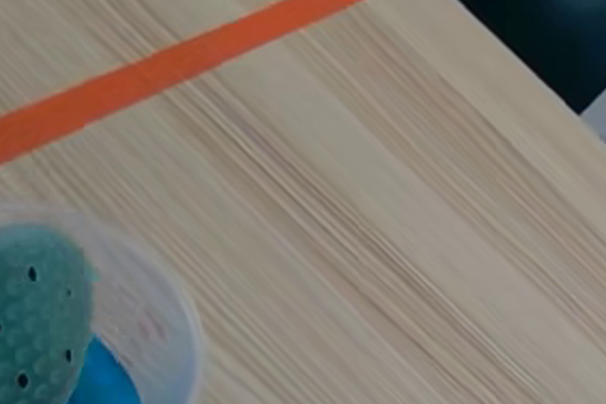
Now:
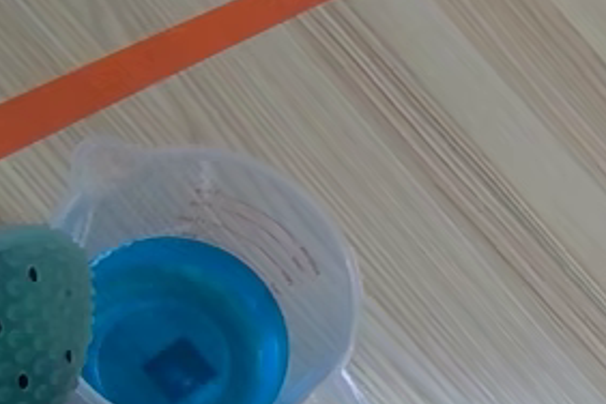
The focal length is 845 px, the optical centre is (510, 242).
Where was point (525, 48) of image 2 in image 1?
[407, 113]
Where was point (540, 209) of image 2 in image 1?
[429, 270]
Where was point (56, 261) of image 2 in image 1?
on the gripper
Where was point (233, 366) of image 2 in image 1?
out of view
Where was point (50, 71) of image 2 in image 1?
out of view
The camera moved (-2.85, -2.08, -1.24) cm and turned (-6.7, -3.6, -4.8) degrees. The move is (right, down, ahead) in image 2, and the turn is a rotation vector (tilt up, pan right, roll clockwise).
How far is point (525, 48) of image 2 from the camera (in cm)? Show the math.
Same point in image 1: (407, 113)
Lens distortion: small
With the camera's turn undone = (407, 113) rotated by (6.7, 3.6, 4.8) degrees = (474, 4)
Disparity in x = 474 − 525 = -51 px
Pixels from centre = 474 − 510 = -36 px
Depth = (focal length × move right − pixels from centre × move ahead) ÷ disparity = (845 × (-2.85) − (-36) × (-1.24)) ÷ (-51) = (-2408.25 − 44.64) ÷ (-51) = -2452.89 ÷ (-51) = 48.1 cm
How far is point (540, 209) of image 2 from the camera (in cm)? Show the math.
Same point in image 1: (429, 270)
Lens distortion: small
With the camera's turn undone = (429, 270) rotated by (6.7, 3.6, 4.8) degrees = (484, 167)
Disparity in x = 484 − 540 = -56 px
Pixels from centre = 484 − 510 = -26 px
Depth = (focal length × move right − pixels from centre × move ahead) ÷ disparity = (845 × (-2.85) − (-26) × (-1.24)) ÷ (-56) = (-2408.25 − 32.24) ÷ (-56) = -2440.49 ÷ (-56) = 43.6 cm
